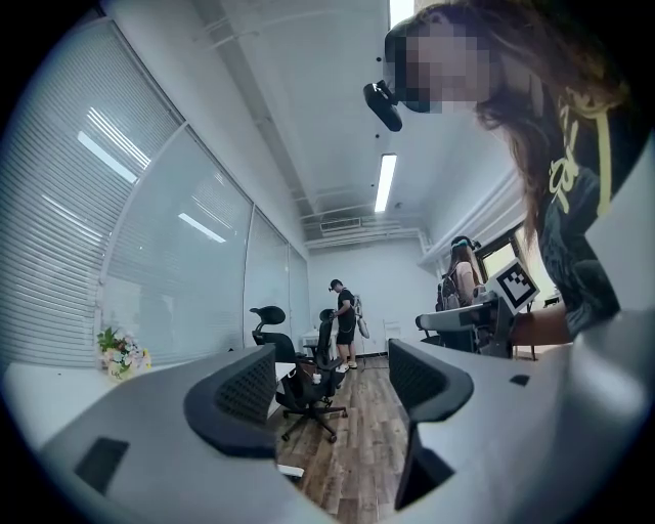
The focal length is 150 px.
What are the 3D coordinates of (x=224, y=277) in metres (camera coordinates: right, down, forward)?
(-0.848, 0.112, 1.122)

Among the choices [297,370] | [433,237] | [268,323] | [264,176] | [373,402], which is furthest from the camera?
[433,237]

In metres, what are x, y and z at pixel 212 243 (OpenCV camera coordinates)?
(-0.895, -0.163, 1.024)

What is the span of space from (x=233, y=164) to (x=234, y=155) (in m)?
0.127

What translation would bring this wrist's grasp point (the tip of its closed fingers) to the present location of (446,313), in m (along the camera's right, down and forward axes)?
(0.164, 0.019, 0.078)

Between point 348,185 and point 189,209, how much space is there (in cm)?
260.4

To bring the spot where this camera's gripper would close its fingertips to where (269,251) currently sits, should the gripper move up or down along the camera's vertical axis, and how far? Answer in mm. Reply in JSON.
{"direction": "up", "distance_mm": 224}

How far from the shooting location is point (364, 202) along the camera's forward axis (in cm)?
314.9

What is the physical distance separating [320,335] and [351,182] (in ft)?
8.555

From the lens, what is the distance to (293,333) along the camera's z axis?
2.247 m

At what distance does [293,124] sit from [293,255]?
2086mm

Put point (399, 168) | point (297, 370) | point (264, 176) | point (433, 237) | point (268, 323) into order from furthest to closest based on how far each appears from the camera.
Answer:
point (433, 237), point (399, 168), point (264, 176), point (268, 323), point (297, 370)

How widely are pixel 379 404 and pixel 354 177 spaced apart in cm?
335.9

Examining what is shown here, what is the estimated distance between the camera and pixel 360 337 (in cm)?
305.3

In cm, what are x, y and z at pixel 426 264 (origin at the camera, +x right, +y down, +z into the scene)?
(234.8, 0.9, 335.1)

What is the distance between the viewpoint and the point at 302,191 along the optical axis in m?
2.938

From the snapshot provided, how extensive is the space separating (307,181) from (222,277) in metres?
2.222

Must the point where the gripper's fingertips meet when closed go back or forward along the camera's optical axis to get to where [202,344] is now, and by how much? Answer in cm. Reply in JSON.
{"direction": "forward", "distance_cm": 67.7}

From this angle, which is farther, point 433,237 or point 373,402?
point 433,237

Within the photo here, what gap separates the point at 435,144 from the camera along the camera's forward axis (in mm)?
1772

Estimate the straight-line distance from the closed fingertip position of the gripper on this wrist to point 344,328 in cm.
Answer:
273.6

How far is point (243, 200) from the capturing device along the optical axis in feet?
4.784

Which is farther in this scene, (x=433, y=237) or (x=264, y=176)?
(x=433, y=237)

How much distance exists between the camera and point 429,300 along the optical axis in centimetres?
310.1

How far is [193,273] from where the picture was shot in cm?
83.4

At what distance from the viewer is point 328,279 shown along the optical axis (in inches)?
139.90

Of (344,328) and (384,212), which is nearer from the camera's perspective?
(344,328)
